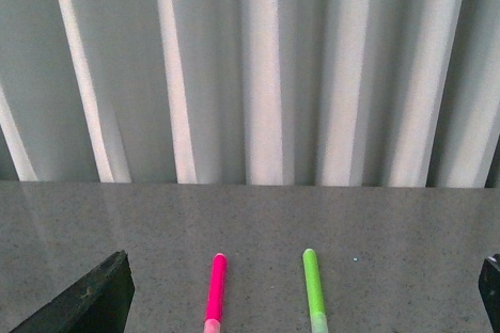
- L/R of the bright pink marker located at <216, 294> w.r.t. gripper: left
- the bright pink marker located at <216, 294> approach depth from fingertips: 24.6 cm
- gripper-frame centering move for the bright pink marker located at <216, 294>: left by 5.8 cm, down by 26.6 cm
